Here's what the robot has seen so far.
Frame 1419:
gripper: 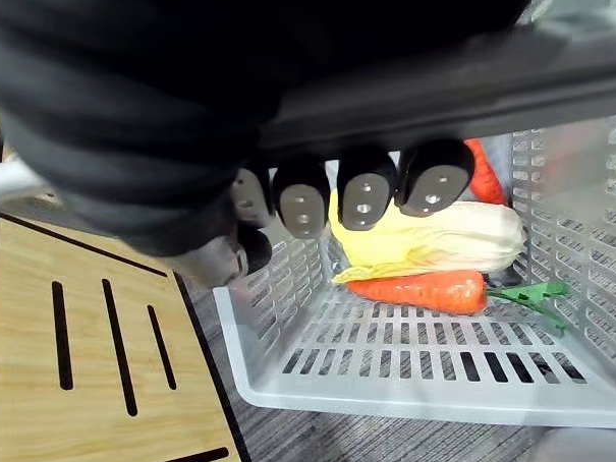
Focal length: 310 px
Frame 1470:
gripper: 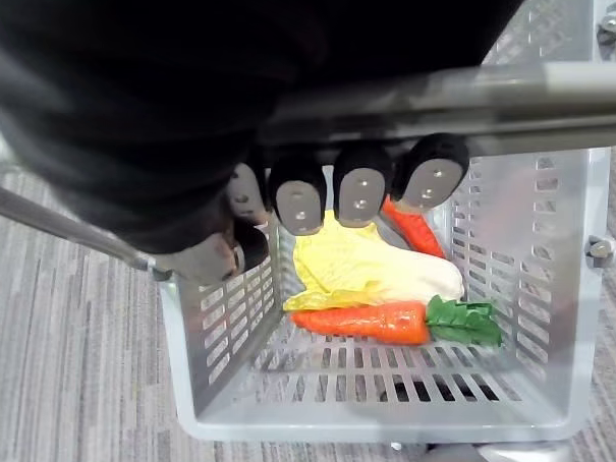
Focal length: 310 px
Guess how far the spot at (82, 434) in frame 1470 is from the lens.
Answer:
28.4in
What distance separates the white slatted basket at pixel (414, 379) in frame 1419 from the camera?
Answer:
9.1in
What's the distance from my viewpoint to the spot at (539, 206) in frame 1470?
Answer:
8.6in
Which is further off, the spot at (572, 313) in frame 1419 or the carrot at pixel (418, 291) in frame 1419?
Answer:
the carrot at pixel (418, 291) in frame 1419
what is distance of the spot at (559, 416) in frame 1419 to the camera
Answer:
7.6in
